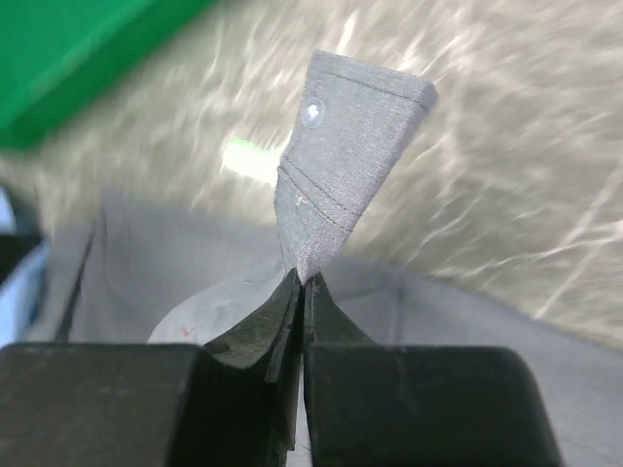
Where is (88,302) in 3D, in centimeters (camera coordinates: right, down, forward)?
(-23.6, 7.2, 38.7)

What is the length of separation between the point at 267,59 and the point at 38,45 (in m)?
0.265

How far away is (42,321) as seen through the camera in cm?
37.2

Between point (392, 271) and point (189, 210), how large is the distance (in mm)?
202

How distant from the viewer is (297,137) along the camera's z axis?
15.2cm

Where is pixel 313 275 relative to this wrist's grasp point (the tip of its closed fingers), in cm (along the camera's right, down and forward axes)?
(0.3, -0.3, -1.6)

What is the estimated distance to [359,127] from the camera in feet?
0.431

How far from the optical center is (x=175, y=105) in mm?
378

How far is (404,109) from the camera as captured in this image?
0.395 feet

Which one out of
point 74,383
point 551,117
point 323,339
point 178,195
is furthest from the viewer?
point 178,195

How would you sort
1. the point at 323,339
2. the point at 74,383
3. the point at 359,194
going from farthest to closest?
the point at 359,194, the point at 323,339, the point at 74,383

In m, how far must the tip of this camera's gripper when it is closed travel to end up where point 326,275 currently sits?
0.196

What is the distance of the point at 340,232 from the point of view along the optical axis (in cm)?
13.5

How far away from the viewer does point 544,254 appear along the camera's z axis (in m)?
0.311

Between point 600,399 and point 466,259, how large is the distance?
0.149 meters

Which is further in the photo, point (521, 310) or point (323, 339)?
point (521, 310)

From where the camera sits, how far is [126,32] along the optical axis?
335mm

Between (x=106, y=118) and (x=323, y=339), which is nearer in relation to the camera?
(x=323, y=339)

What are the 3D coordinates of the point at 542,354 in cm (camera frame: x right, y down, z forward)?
(18.2, 10.1, 30.9)

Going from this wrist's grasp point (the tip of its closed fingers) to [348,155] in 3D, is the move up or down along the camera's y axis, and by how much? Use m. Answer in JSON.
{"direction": "up", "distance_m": 0.045}

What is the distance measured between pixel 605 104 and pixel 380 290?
23.7 centimetres

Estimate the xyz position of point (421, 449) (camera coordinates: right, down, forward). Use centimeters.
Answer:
(0.8, 1.6, 2.8)

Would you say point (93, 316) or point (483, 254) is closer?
point (483, 254)

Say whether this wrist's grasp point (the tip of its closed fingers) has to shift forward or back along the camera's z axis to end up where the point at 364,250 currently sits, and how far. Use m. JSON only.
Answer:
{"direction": "forward", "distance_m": 0.190}

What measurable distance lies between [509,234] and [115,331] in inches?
15.08

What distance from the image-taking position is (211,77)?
371mm

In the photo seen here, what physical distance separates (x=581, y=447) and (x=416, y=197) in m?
0.238
